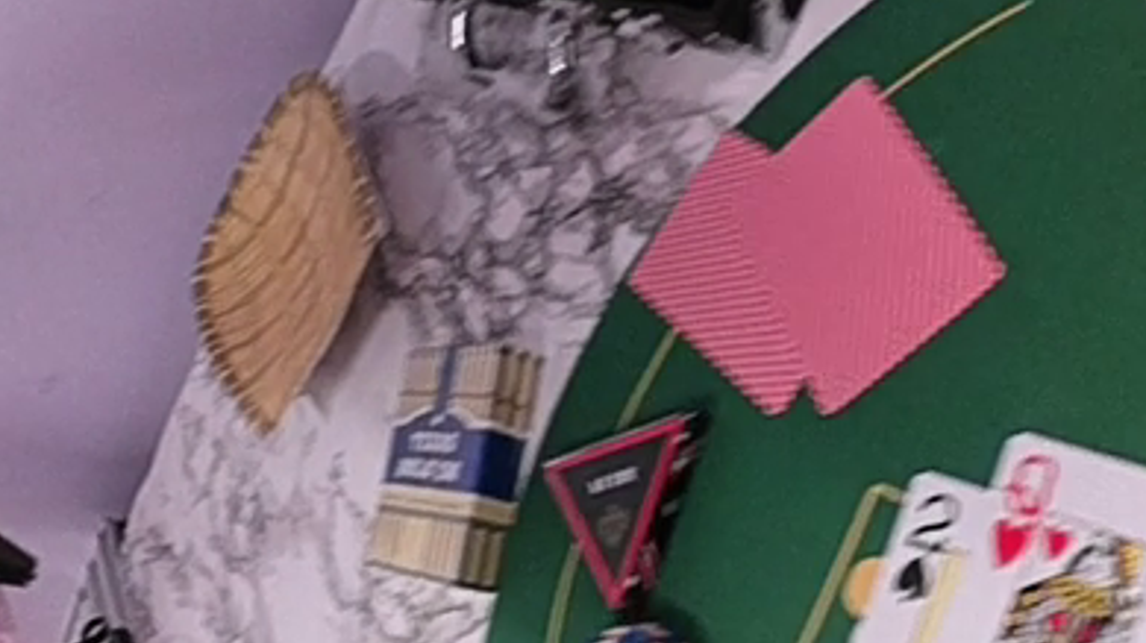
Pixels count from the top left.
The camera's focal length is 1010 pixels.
Would shifting the red-edged triangle a little to the left in the picture bring it closer to the red-backed card at (868,248) there?
A: yes
B: no
-> B: no
If something is placed just left of the red-edged triangle in the picture, is it on the side of the red-edged triangle that faces the red-backed card at (868,248)?
A: no
B: yes
-> A: no
Pulling a blind down over this picture from the top, which disappears first: the red-edged triangle or the red-backed card at (868,248)?
A: the red-edged triangle
B: the red-backed card
-> B: the red-backed card
